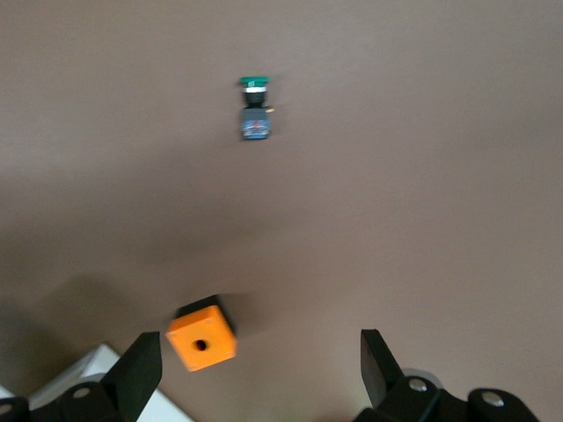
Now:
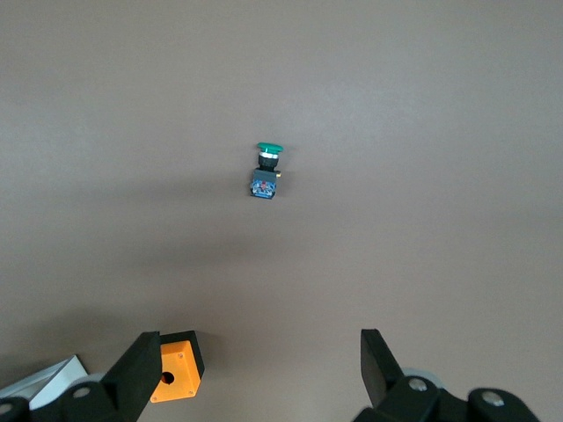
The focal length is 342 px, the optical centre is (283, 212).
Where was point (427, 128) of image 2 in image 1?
[424, 22]
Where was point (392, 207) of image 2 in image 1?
[399, 120]
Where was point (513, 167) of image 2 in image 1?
[526, 47]
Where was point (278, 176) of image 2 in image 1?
[270, 111]
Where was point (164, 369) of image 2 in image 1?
[193, 339]
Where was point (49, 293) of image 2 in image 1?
[58, 289]
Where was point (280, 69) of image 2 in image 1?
out of view
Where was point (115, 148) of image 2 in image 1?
[83, 118]
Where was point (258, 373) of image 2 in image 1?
[290, 321]
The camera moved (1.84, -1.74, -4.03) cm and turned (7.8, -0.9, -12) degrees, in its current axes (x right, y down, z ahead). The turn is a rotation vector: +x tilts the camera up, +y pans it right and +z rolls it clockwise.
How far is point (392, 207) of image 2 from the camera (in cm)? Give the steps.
Same point in image 1: (399, 120)
Lens distortion: small
Without the rotation = (399, 120) rotated by (-7.8, 0.9, 12) degrees = (414, 194)
Shift in x = 414 - 392 = 22 px
Pixels from centre = 414 - 283 = 131 px
Depth = (focal length · move right - pixels from centre · move ahead) / shift = (342 · 1.84 - 131 · (-4.03)) / 22 = (629.28 - (-527.93)) / 22 = 1157.21 / 22 = 52.6 cm
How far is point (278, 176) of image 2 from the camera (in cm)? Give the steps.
Same point in image 1: (270, 111)
Lens distortion: small
Without the rotation = (270, 111) rotated by (-7.8, 0.9, 12) degrees = (292, 160)
Shift in y = 160 - 176 = -16 px
Pixels from centre = 160 - 212 = -52 px
Depth = (focal length · move down - pixels from centre · move ahead) / shift = (342 · (-1.74) - (-52) · (-4.03)) / (-16) = (-595.08 - 209.56) / (-16) = -804.64 / (-16) = 50.3 cm
